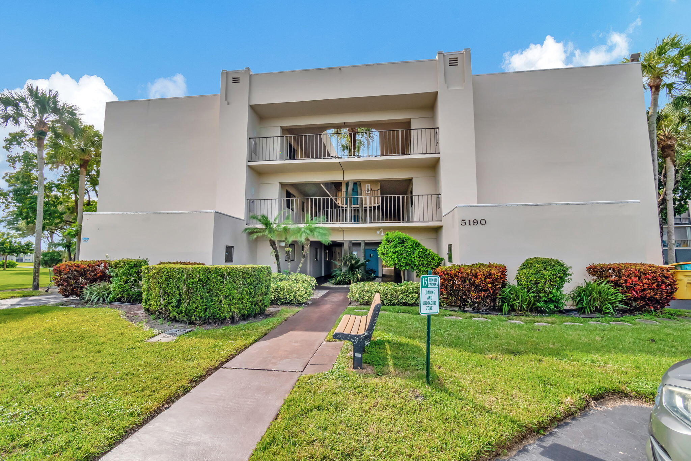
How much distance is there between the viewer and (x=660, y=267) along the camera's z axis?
24.2 ft

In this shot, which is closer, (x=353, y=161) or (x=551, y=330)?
(x=551, y=330)

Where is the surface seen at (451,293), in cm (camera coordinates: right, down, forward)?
(293, 173, 786)

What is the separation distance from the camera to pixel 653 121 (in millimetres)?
12109

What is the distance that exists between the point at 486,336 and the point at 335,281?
8.79m

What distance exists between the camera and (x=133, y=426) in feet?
8.54

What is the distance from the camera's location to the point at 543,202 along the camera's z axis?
37.1 ft

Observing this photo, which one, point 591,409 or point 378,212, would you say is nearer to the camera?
point 591,409

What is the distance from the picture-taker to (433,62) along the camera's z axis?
38.9ft

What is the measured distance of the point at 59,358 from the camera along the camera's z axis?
13.4ft

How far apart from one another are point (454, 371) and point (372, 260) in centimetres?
1616

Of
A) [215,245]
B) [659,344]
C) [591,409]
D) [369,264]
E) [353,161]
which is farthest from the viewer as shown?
[369,264]

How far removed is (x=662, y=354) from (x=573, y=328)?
1.58 metres

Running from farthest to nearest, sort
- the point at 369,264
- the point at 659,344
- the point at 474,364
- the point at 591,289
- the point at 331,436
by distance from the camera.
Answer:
the point at 369,264 → the point at 591,289 → the point at 659,344 → the point at 474,364 → the point at 331,436

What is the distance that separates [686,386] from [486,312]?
624cm

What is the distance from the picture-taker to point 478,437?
7.80 feet

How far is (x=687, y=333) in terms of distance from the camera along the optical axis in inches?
210

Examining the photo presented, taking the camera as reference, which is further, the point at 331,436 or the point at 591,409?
the point at 591,409

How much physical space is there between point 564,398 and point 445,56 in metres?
12.5

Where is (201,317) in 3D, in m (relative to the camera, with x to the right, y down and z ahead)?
(-2.98, 1.79, 5.90)

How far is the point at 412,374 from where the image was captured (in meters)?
3.56

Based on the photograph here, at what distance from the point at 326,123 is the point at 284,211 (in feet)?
15.3

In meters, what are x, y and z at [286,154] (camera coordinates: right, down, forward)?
(-2.88, -3.69, 13.90)
